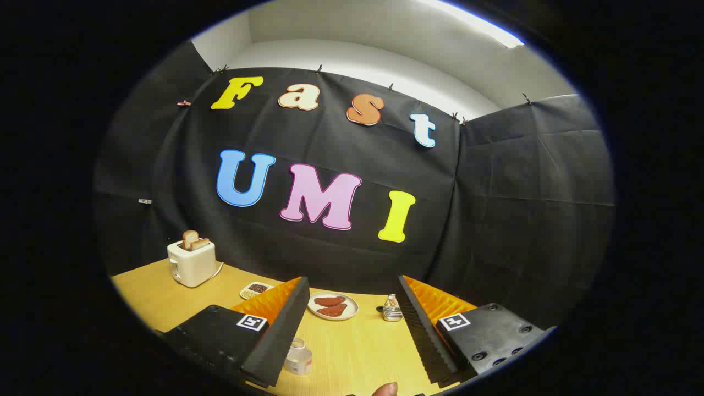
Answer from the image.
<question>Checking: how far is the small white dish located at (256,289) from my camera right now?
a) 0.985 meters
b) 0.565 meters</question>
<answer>b</answer>
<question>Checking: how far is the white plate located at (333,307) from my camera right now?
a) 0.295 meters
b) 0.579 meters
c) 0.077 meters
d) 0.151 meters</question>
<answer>b</answer>
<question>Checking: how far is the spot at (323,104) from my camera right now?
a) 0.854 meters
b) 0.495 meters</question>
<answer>a</answer>
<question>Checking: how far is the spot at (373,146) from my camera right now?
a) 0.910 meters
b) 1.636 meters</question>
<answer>a</answer>
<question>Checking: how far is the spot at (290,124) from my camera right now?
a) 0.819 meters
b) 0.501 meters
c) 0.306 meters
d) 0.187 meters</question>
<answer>a</answer>
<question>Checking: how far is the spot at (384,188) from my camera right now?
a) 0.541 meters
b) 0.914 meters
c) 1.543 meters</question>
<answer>b</answer>
